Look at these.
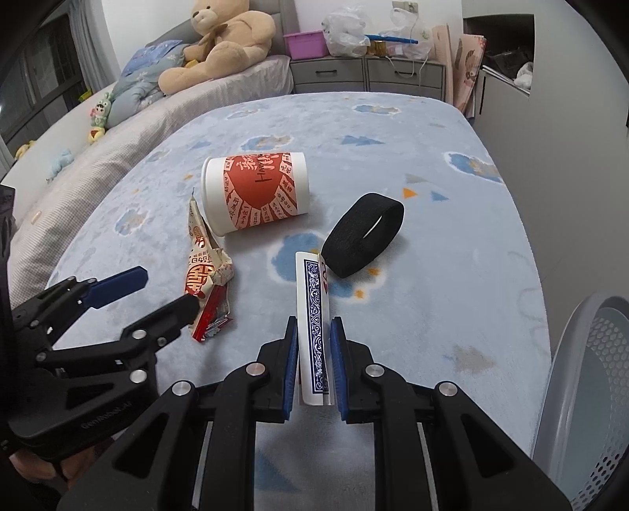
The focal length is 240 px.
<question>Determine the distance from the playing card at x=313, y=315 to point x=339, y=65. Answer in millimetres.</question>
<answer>1530 millimeters</answer>
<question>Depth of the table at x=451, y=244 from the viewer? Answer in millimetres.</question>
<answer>170 millimeters</answer>
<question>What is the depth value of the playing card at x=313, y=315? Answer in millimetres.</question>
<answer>117 millimeters</answer>
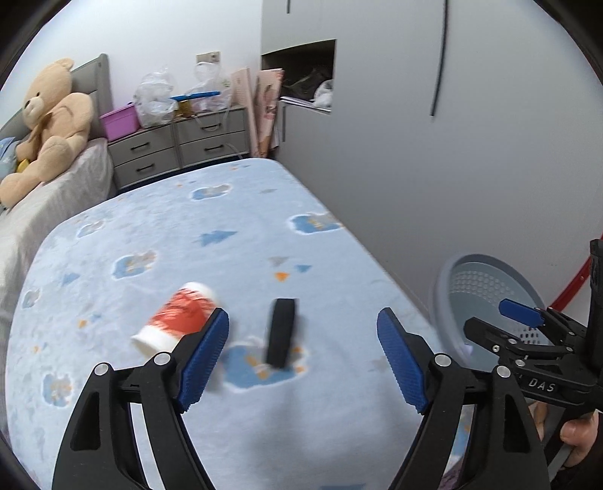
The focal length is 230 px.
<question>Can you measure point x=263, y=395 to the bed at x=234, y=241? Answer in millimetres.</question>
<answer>215 millimeters</answer>
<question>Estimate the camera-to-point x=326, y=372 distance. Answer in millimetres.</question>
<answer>201 millimeters</answer>
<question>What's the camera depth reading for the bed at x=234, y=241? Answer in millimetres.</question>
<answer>325 millimeters</answer>
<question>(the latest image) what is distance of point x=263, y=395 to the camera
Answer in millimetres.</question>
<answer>181 millimeters</answer>
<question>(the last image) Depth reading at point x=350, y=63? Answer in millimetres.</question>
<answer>629 millimeters</answer>
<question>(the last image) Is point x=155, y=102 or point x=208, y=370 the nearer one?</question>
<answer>Point x=208, y=370</answer>
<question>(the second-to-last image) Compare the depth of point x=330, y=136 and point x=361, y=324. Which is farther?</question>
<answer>Point x=330, y=136</answer>
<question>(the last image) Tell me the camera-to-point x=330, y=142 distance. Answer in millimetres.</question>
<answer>944 millimeters</answer>
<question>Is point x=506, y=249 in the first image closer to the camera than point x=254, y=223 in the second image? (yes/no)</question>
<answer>Yes</answer>
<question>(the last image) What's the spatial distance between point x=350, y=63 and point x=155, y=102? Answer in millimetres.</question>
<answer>1069 millimeters</answer>
